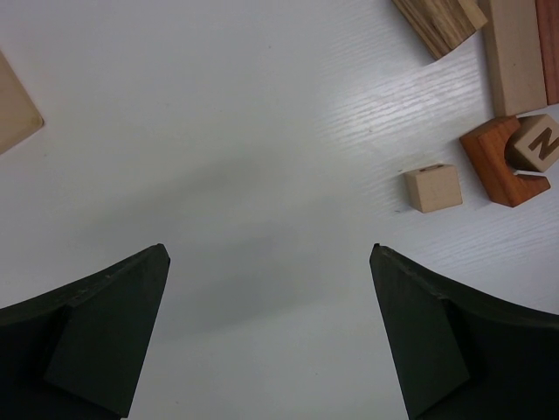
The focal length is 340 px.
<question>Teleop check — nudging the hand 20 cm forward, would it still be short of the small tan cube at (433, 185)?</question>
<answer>no</answer>
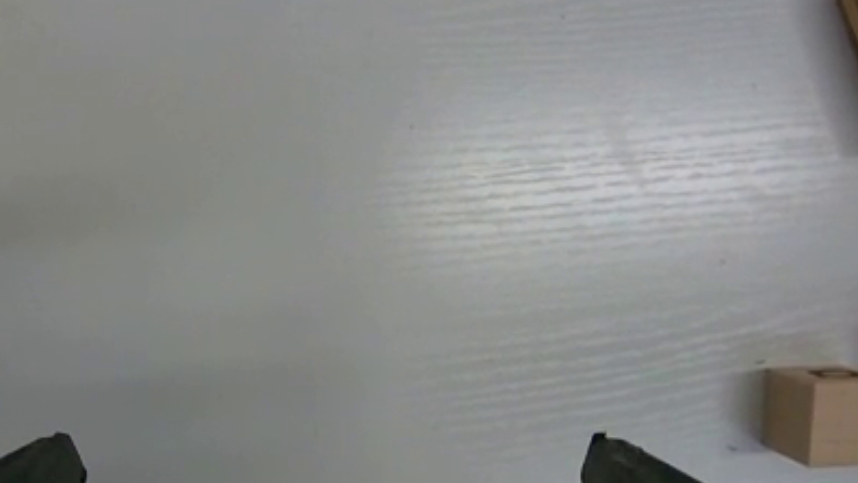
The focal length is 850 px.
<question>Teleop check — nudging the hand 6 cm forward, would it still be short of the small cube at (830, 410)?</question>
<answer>yes</answer>
